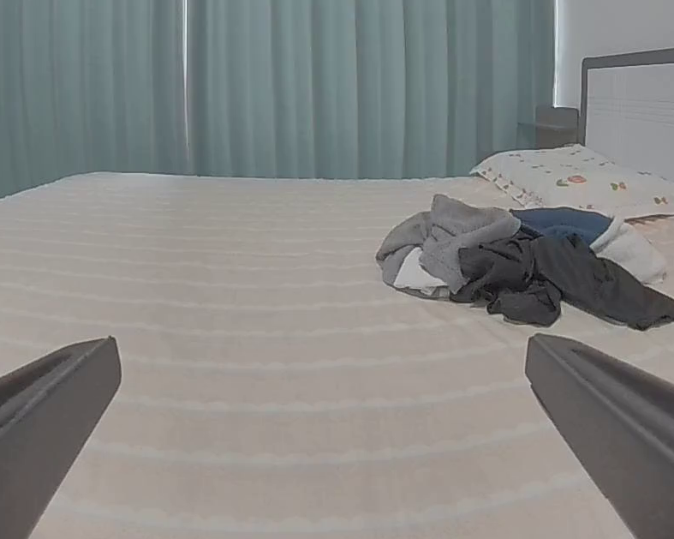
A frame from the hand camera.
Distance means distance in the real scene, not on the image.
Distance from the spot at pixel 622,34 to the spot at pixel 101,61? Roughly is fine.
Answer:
2.2 m
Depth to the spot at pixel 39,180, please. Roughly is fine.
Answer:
2.0 m
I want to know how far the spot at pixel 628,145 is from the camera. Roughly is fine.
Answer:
1.3 m
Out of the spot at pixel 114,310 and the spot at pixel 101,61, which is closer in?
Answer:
the spot at pixel 114,310
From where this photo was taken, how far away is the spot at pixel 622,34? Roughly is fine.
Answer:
1.2 m
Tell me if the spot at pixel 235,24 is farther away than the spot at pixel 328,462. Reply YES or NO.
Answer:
YES
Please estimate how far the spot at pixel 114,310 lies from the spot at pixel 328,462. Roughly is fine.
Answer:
0.4 m
